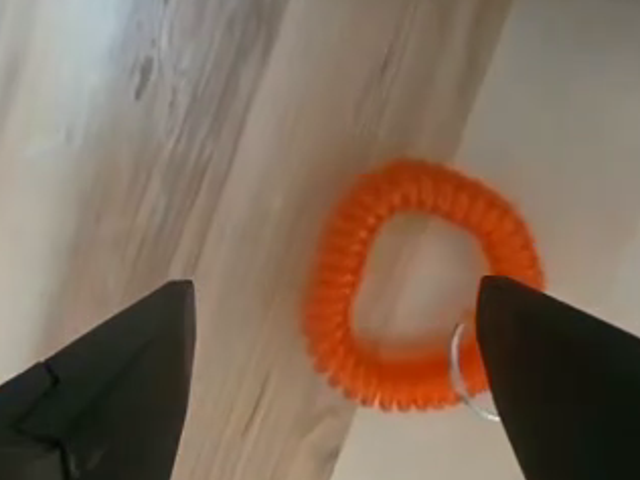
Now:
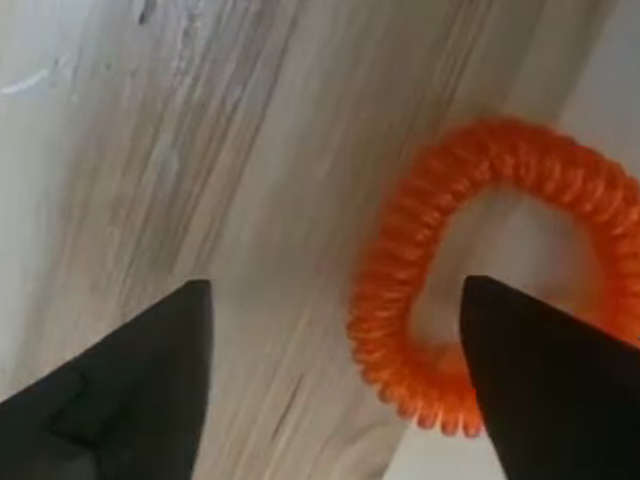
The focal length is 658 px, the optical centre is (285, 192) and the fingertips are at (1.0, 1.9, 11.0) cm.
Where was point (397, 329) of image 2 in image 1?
[342, 327]
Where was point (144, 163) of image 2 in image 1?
[138, 204]
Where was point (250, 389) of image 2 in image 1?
[225, 387]
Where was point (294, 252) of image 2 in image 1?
[258, 268]
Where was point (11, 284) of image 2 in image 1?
[27, 308]
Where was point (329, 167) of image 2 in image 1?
[282, 201]
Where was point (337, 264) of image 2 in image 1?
[292, 276]
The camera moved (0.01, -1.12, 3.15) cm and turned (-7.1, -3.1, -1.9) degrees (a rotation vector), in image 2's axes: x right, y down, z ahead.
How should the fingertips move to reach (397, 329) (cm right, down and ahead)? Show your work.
In image 1: (342, 327)
Lens distortion: small
Without the rotation = (342, 327) rotated by (7.1, 3.1, 1.9) degrees = (374, 247)
Disparity in y = 247 - 329 = -82 px
Pixels from centre = 247 - 192 = 55 px
Depth = (focal length * move down - pixels from centre * move ahead) / disparity = (658 * (-1.12) - 55 * 3.15) / (-82) = (-736.96 - 173.25) / (-82) = -910.21 / (-82) = 11.1 cm
Right of the camera = (x - centre x) * depth / focal length = (397 - 285) * 11.1 / 658 = 1.9 cm
Down from the camera = (y - centre y) * depth / focal length = (329 - 192) * 11.1 / 658 = 2.3 cm
From the fingertips = (right, down, depth) - fingertips = (1.9, 2.3, 11.1) - (1.0, 1.9, 11.0) = (0.9, 0.4, 0.1) cm
Between the fingers? yes
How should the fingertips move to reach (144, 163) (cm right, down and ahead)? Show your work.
In image 1: (138, 204)
Lens distortion: small
Without the rotation = (138, 204) rotated by (7.1, 3.1, 1.9) degrees = (175, 118)
Disparity in y = 118 - 163 = -45 px
Pixels from centre = 118 - 192 = -74 px
Depth = (focal length * move down - pixels from centre * move ahead) / disparity = (658 * (-1.12) - (-74) * 3.15) / (-45) = (-736.96 - (-233.1)) / (-45) = -503.86 / (-45) = 11.2 cm
Right of the camera = (x - centre x) * depth / focal length = (144 - 285) * 11.2 / 658 = -2.4 cm
Down from the camera = (y - centre y) * depth / focal length = (163 - 192) * 11.2 / 658 = -0.5 cm
From the fingertips = (right, down, depth) - fingertips = (-2.4, -0.5, 11.2) - (1.0, 1.9, 11.0) = (-3.4, -2.4, 0.2) cm
Between the fingers? no
